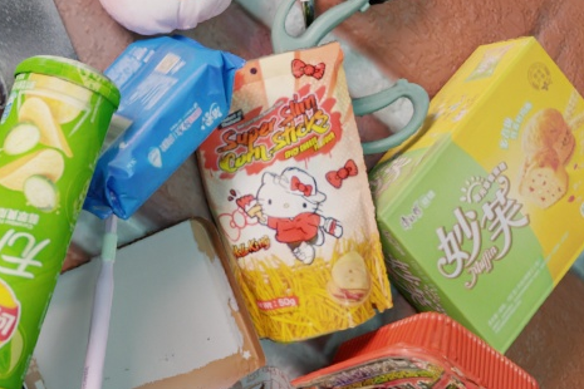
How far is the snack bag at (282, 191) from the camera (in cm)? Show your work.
Edge pixels: (259, 57), (319, 335)
Physical size ~ 21.2 cm
Apparent size = sqrt((319 - 259)**2 + (335 - 57)**2) = 284 px
Focal length ~ 1150 px
Depth = focal length * physical size / apparent size = 1150 * 21.2 / 284 = 85.8 cm
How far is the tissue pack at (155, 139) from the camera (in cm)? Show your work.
Edge pixels: (184, 37), (124, 220)
Physical size ~ 13.6 cm
Apparent size = sqrt((184 - 124)**2 + (220 - 37)**2) = 193 px
Depth = focal length * physical size / apparent size = 1150 * 13.6 / 193 = 81.0 cm
